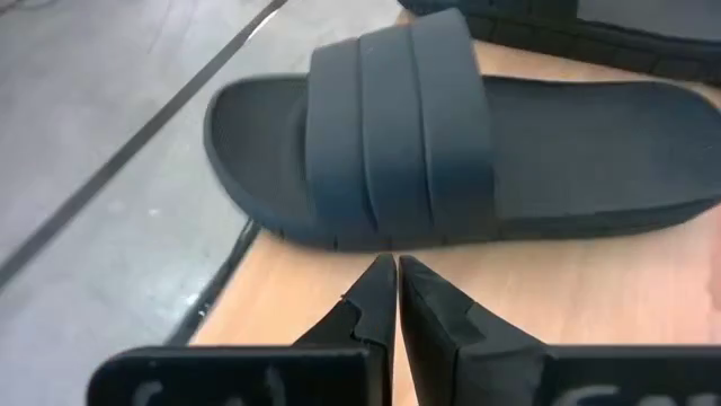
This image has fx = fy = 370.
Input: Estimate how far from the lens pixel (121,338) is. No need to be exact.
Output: 111 centimeters
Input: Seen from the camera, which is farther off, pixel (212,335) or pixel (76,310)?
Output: pixel (76,310)
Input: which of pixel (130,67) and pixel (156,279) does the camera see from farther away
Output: pixel (130,67)
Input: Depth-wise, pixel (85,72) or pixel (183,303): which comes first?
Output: pixel (183,303)
